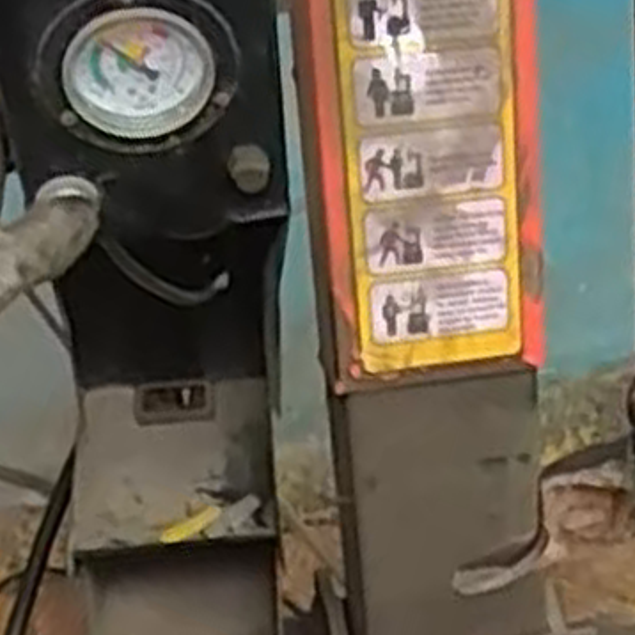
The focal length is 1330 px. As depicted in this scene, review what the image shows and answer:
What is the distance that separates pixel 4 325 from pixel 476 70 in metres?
0.916

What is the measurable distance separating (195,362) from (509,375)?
212 mm

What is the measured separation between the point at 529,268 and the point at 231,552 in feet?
1.060

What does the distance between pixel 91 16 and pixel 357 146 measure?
0.194m

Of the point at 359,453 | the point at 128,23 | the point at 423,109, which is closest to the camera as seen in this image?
the point at 128,23

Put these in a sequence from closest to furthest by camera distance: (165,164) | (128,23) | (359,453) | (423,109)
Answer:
(128,23) < (165,164) < (423,109) < (359,453)

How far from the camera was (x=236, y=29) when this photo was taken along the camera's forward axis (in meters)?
0.538

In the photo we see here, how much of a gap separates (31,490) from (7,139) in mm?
1116

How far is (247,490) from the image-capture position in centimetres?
80.7

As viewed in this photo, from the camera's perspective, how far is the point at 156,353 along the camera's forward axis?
85.4 cm

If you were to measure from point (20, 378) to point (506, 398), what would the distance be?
0.887 metres

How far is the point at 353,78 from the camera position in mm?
672

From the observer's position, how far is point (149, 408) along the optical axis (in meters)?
0.857

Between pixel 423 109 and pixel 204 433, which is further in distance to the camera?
pixel 204 433

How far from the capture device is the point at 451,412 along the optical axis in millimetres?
785

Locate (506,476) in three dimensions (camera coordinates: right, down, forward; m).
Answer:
(0.114, 0.095, 0.796)

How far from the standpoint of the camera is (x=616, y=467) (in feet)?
1.209

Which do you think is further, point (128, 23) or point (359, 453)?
point (359, 453)

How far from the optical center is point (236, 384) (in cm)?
86.1

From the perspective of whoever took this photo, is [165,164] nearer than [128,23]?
No

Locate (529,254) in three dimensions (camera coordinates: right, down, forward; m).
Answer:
(0.114, -0.034, 0.710)

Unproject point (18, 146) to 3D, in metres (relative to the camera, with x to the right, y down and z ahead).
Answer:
(-0.129, -0.074, 0.584)

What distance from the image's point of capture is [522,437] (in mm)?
777
